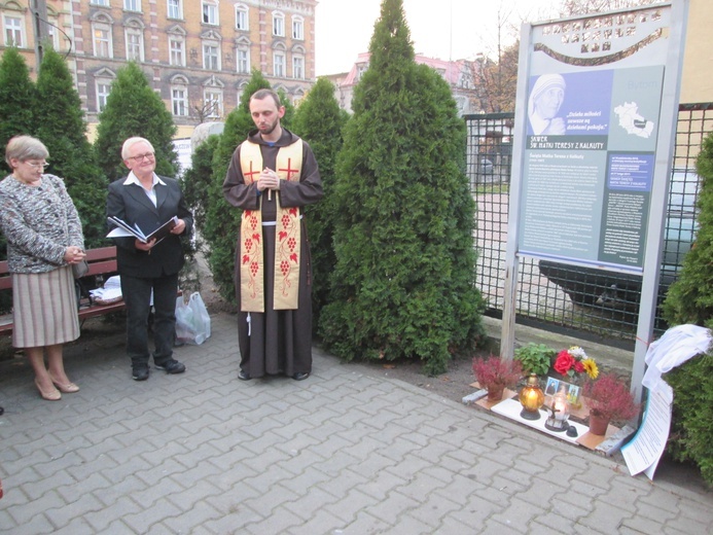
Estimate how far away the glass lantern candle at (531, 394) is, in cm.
369.9
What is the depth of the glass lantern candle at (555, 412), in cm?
356.3
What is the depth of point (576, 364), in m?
3.844
